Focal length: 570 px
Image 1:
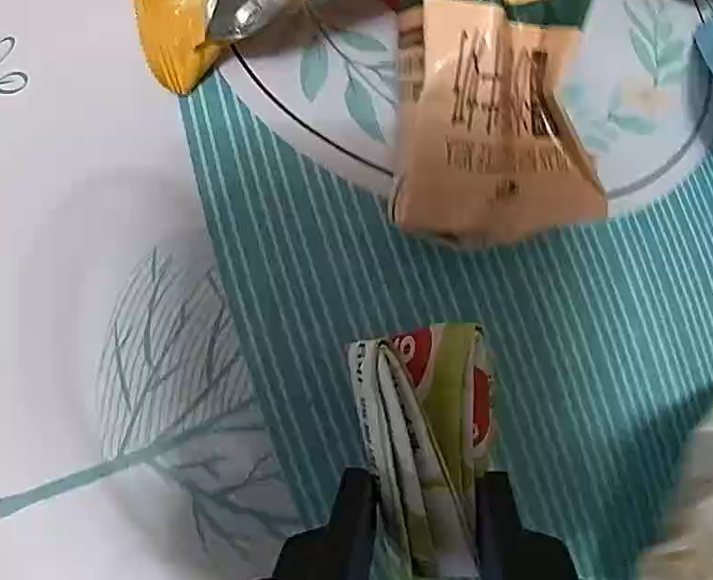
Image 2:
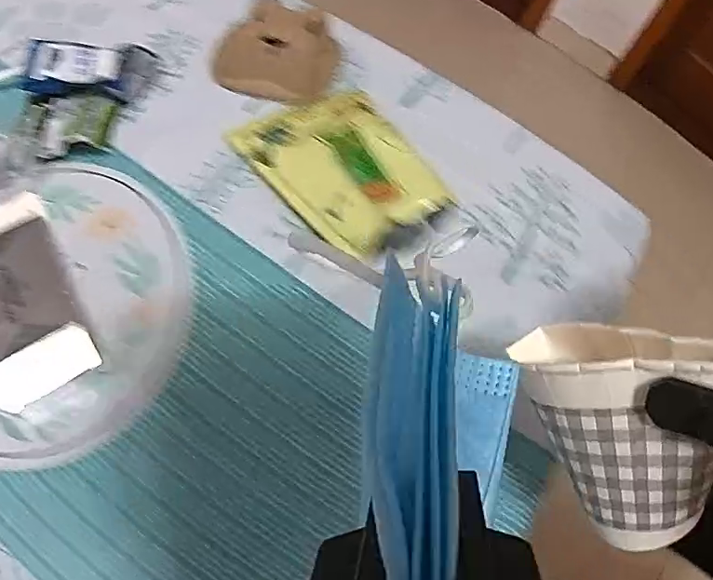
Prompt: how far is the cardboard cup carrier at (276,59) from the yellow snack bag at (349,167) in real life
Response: 13.8 centimetres

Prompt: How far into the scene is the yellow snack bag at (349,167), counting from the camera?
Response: 41.2 centimetres

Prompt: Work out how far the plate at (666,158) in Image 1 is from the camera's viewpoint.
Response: 19.8 centimetres

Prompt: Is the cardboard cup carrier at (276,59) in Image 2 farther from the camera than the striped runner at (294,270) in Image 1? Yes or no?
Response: yes

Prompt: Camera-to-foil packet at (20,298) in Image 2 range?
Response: 34.0 centimetres

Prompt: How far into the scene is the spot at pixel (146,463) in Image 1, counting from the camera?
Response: 15.1 centimetres

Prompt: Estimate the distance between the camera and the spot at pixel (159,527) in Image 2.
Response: 29.0 centimetres

